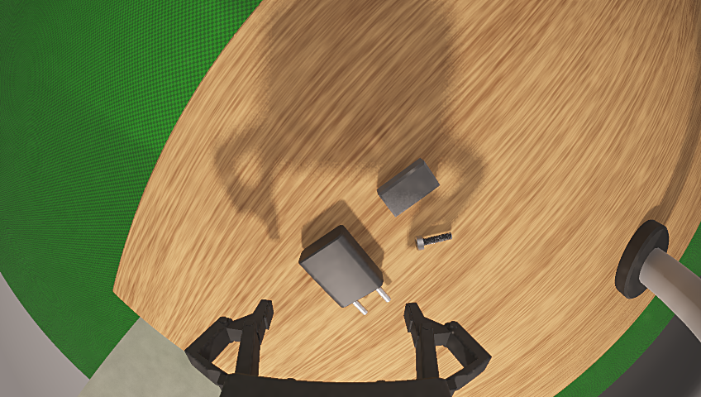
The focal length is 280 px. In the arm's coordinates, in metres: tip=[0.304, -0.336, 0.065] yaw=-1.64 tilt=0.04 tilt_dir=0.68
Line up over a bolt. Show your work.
Bolt: pixel (431, 240)
Where the gripper would land: (339, 293)
Offset right in the image ~ 0.056 m
Offset up in the image ~ 0.033 m
Image right, in the arm's axes = (cos(yaw), sin(yaw)) = (cos(-1.64), sin(-1.64)) = (-0.069, -0.998)
Image up, in the arm's axes = (-sin(yaw), cos(yaw)) = (0.998, -0.069)
Move = offset right * image right + offset up * image up = 0.056 * (-0.069, -0.998) + 0.033 * (0.998, -0.069) = (0.029, -0.058) m
New position = tip + move = (0.304, -0.336) + (0.029, -0.058) = (0.333, -0.394) m
Length of the move = sqrt(0.029**2 + (-0.058)**2) = 0.065 m
Lined up before the move (within 0.02 m)? 0.065 >= 0.02, so no
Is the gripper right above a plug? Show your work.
Plug: pixel (342, 269)
Where the gripper would land: (339, 293)
Offset right in the image ~ 0.002 m
Offset up in the image ~ 0.018 m
Image right, in the arm's axes = (cos(yaw), sin(yaw)) = (cos(-1.64), sin(-1.64)) = (-0.069, -0.998)
Image up, in the arm's axes = (-sin(yaw), cos(yaw)) = (0.998, -0.069)
Move = offset right * image right + offset up * image up = 0.002 * (-0.069, -0.998) + 0.018 * (0.998, -0.069) = (0.018, -0.003) m
New position = tip + move = (0.304, -0.336) + (0.018, -0.003) = (0.322, -0.339) m
Length of the move = sqrt(0.018**2 + (-0.003)**2) = 0.018 m
Lined up (within 0.02 m)? 0.018 < 0.02, so yes
